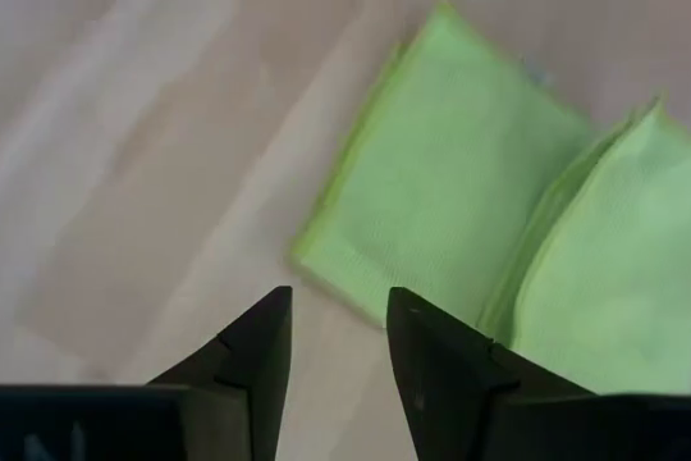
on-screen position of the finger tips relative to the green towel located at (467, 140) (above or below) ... Below
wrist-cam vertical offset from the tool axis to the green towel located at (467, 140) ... Up by 2.9 cm
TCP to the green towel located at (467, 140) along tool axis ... 11.4 cm
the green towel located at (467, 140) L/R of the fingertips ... Right
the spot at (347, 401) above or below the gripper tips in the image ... Below
